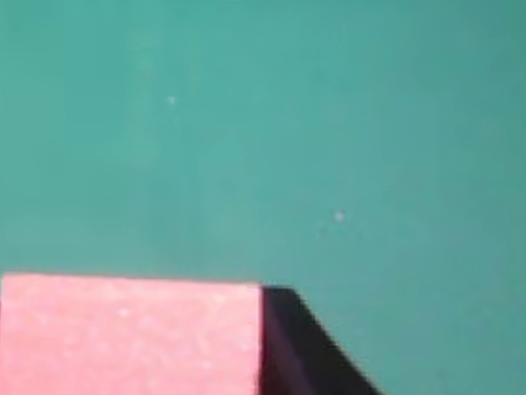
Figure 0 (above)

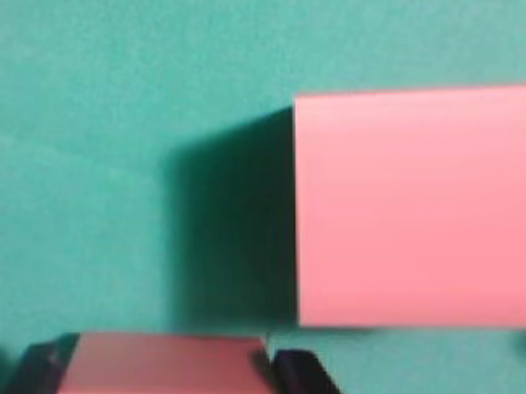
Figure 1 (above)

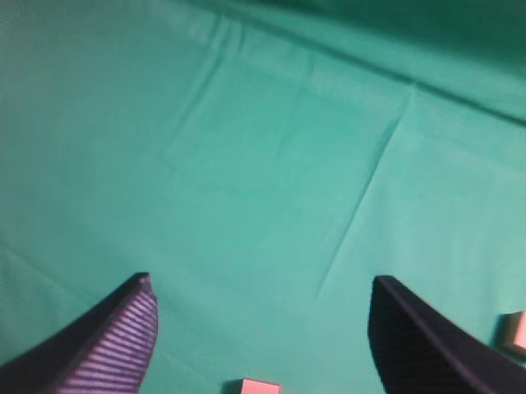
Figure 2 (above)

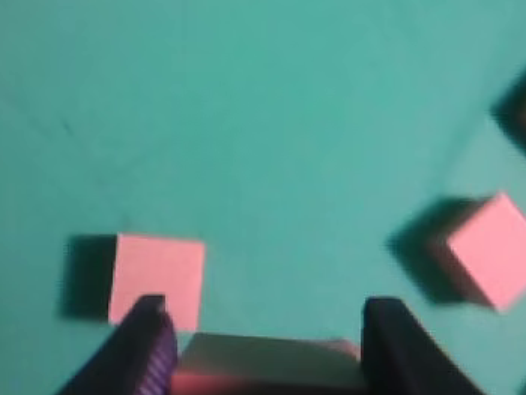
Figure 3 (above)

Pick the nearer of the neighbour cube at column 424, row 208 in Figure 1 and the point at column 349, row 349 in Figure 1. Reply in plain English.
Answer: Going with the neighbour cube at column 424, row 208 in Figure 1.
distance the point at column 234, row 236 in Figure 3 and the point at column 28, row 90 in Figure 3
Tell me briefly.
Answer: Approximately 9.9 cm.
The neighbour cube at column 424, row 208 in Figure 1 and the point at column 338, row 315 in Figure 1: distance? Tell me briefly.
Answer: 1.7 cm or so.
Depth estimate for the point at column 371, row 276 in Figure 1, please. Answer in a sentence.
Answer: I'd estimate 10.3 cm.
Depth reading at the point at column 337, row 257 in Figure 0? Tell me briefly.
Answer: 30.0 cm from the camera.
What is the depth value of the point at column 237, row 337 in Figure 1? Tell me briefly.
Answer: Roughly 13.3 cm from the viewpoint.
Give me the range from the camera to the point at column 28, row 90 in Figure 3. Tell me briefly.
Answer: Roughly 28.9 cm.
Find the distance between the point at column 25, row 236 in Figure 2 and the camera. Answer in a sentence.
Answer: It's 46.2 cm away.
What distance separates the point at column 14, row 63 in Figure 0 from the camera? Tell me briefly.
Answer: Looks like 30.6 cm.
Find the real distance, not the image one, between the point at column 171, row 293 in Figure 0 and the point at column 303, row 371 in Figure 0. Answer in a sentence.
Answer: They're about 2.2 cm apart.
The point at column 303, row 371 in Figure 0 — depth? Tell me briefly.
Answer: Depth: 9.7 cm.
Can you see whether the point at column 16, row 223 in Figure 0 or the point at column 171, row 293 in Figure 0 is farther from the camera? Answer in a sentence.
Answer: The point at column 16, row 223 in Figure 0 is further.
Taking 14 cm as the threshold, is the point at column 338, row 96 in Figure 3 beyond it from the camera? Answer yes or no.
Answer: Yes.
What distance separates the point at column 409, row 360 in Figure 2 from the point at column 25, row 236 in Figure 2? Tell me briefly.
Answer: Roughly 48.0 cm.
